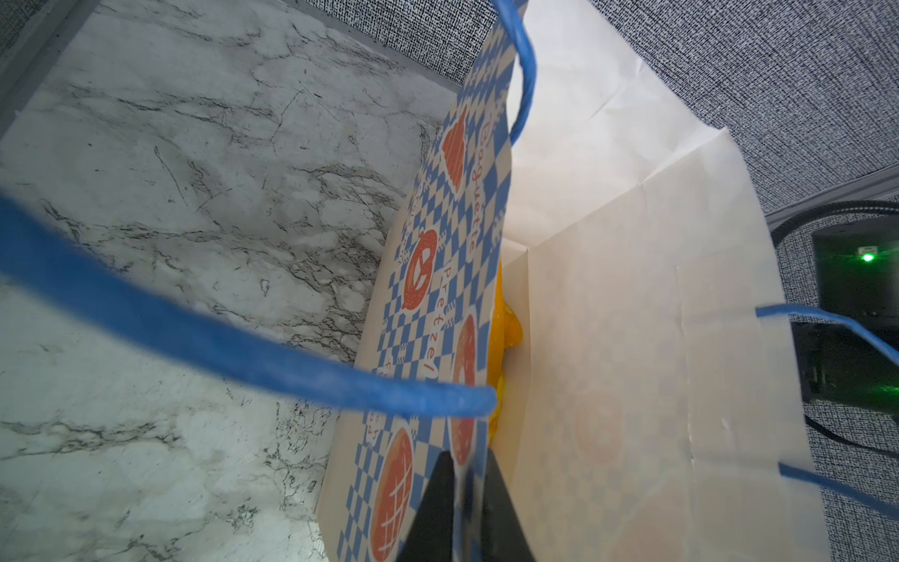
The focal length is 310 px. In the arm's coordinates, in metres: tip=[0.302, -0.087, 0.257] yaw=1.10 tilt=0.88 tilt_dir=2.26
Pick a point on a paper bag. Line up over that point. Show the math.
Paper bag: pixel (438, 291)
Going straight down, the gripper lands at: (346, 420)
Gap right in the picture ≈ -0.004 m
Gap up in the picture ≈ 0.053 m
Picture right, in the arm's axes = (cos(yaw), sin(yaw)) = (cos(1.10), sin(1.10)) = (0.454, 0.891)
Picture up, in the arm's axes = (-sin(yaw), cos(yaw)) = (-0.891, 0.454)
Move = gap right * picture right + gap up * picture up = -0.004 * (0.454, 0.891) + 0.053 * (-0.891, 0.454) = (-0.049, 0.020) m
New position = tip + move = (0.302, -0.087) + (-0.049, 0.020) = (0.253, -0.067) m
Distance to move = sqrt((-0.049)^2 + 0.020^2) = 0.053 m
Lined up before moving (within 0.02 m)? 0.053 >= 0.02, so no
